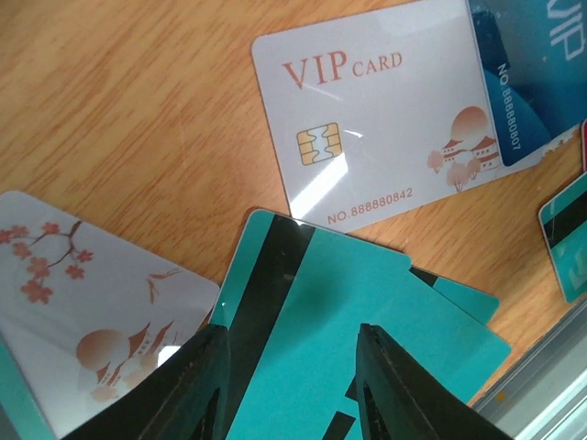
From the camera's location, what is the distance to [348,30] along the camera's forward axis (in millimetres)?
84

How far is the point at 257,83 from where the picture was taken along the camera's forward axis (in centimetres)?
8.2

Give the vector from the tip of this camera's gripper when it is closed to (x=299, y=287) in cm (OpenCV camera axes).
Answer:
(0.2, -1.4, 0.7)

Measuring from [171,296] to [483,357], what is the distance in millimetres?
121

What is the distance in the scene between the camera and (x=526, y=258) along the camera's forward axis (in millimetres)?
130

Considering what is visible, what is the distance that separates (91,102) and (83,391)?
0.241 ft

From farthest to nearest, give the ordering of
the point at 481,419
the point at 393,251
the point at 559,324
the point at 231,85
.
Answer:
the point at 559,324 → the point at 393,251 → the point at 231,85 → the point at 481,419

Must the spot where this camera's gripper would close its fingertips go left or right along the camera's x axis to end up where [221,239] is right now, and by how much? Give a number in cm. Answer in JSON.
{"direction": "left", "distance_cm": 1.8}

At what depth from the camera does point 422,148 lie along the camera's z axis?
0.330 feet

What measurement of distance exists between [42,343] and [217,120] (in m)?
0.07

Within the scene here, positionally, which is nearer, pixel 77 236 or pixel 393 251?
pixel 77 236

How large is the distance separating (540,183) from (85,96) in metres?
0.14

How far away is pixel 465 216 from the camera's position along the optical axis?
114mm

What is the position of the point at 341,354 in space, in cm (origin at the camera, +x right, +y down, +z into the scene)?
(1.7, 4.4, 11.6)

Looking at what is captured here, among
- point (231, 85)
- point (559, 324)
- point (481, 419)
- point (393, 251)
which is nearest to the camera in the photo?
point (481, 419)

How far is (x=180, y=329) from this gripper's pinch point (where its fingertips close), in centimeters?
3.1

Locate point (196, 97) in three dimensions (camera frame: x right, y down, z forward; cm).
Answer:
(-2.1, -2.7, 7.9)

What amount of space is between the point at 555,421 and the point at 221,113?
207mm

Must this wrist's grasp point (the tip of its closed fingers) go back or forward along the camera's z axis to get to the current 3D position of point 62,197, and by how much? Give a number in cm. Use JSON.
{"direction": "back", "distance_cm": 1.7}

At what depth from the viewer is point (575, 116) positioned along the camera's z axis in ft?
0.37

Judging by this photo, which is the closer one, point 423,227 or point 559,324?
point 423,227

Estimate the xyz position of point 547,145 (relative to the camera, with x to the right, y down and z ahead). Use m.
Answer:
(0.082, -0.023, 0.114)

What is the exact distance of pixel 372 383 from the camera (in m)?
0.08

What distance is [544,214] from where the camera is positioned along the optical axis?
0.12 m

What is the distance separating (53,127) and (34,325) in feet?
0.15

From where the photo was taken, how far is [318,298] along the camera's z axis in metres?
0.11

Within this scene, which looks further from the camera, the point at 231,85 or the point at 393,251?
the point at 393,251
